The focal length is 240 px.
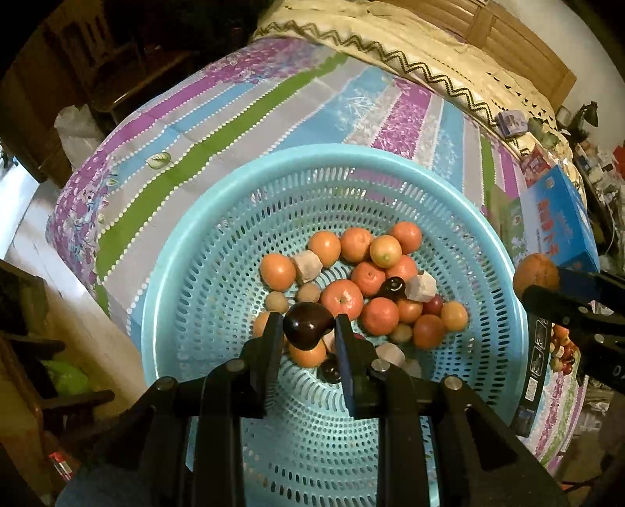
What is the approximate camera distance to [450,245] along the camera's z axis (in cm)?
25.0

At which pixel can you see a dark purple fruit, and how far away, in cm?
(306, 325), 11.6 cm

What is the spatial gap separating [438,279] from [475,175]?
0.964 ft

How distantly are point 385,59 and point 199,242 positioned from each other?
0.71m

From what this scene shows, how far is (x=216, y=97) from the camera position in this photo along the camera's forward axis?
0.36 metres

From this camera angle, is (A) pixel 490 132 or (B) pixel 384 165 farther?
(A) pixel 490 132

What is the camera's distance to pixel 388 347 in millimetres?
225

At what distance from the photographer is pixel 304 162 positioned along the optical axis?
0.21 meters

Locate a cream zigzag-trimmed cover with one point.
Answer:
[410,50]

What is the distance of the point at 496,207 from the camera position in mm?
347

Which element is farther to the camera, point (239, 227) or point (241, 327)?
point (241, 327)

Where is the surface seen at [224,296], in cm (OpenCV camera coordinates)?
(-8.3, 3.5, 21.7)

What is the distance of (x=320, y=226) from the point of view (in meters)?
0.27

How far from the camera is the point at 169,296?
144mm

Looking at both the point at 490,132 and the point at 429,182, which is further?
the point at 490,132

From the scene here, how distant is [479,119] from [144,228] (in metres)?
0.83

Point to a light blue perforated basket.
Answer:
[218, 218]

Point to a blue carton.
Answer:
(559, 222)

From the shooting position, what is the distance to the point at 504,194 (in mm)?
348

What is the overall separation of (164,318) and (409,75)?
0.77m

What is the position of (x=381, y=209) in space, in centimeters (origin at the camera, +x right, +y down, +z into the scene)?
(8.0, -5.8, 26.2)
